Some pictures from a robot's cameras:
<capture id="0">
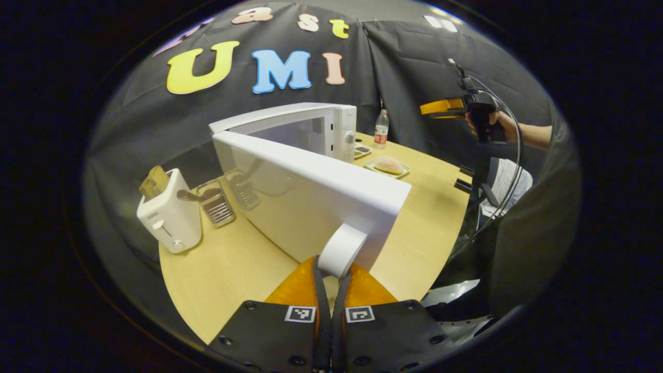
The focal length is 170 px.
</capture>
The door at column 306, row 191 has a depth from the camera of 13 centimeters.
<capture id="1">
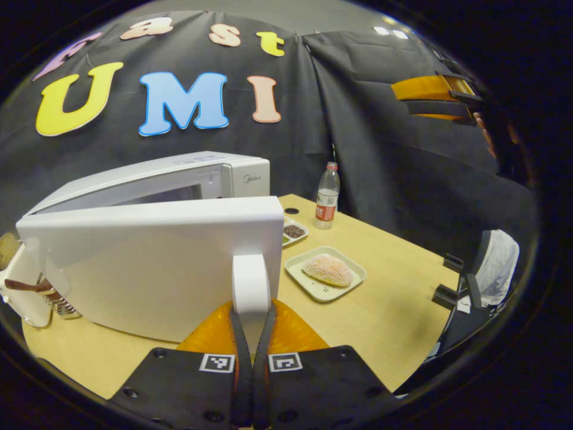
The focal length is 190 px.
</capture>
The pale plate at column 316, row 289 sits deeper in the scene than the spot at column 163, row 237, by 28 centimeters.
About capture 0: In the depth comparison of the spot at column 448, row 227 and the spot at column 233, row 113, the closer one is the spot at column 448, row 227.
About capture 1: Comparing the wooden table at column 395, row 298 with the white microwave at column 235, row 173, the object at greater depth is the wooden table.
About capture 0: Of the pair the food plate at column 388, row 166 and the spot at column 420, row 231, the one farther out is the food plate at column 388, row 166.
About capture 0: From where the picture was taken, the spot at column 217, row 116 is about 52 centimeters away.
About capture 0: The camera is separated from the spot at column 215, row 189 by 40 centimeters.
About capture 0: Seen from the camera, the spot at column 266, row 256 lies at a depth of 32 centimeters.
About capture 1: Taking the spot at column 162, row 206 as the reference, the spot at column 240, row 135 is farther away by 62 centimeters.
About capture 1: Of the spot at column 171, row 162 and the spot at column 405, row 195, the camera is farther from the spot at column 405, row 195.
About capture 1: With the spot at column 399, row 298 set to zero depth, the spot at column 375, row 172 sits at 55 centimeters.
